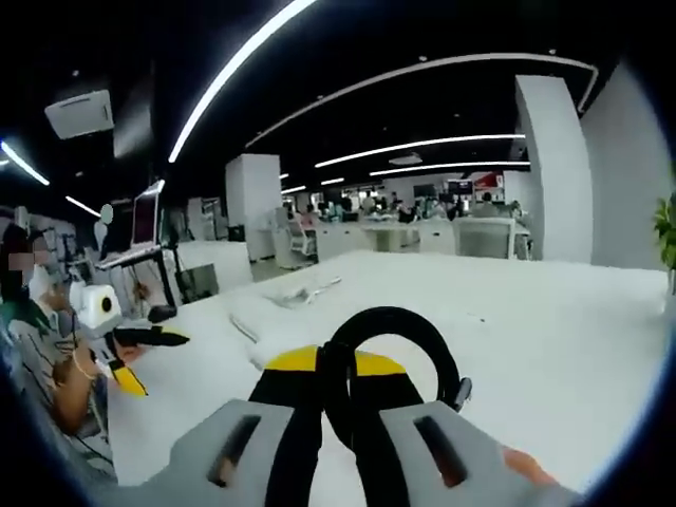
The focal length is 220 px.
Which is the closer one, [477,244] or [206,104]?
[477,244]

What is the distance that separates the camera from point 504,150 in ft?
11.92

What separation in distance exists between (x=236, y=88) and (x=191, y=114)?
722mm

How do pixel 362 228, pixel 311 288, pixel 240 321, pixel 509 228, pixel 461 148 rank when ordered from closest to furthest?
1. pixel 240 321
2. pixel 311 288
3. pixel 509 228
4. pixel 362 228
5. pixel 461 148

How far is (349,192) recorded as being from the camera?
16.828 feet

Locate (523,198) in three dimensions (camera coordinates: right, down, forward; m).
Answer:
(4.306, -1.258, 3.667)

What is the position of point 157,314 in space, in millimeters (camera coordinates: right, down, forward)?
(-486, 168, 446)

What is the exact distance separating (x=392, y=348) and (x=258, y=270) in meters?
3.69

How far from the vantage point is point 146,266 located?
1018mm

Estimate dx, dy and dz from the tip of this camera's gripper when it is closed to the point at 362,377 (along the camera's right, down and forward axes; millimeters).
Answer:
(0, -3, -45)

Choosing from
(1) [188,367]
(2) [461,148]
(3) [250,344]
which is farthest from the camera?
(2) [461,148]

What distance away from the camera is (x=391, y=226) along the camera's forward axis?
104.18 inches

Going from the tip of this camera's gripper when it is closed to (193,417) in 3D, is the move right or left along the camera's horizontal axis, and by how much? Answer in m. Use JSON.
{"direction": "left", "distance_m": 0.194}

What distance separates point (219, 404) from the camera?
0.22m

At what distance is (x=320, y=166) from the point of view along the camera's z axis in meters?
5.17

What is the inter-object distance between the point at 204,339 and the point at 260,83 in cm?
316.0

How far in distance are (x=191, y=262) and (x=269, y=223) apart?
8.913ft

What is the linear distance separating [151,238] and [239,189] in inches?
163.59

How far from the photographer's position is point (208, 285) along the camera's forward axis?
74.26 inches

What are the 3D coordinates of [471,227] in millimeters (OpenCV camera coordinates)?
(904, -168, 1289)

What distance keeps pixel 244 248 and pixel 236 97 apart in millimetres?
2285

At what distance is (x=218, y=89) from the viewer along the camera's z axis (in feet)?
5.87

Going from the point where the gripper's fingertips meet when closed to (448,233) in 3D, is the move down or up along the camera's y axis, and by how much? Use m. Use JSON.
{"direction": "up", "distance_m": 0.242}

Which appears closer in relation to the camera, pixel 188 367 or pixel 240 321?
pixel 188 367

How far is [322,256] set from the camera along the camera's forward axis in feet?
10.42

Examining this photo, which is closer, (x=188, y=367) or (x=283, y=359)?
(x=283, y=359)

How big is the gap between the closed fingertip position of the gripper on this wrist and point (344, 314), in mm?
368
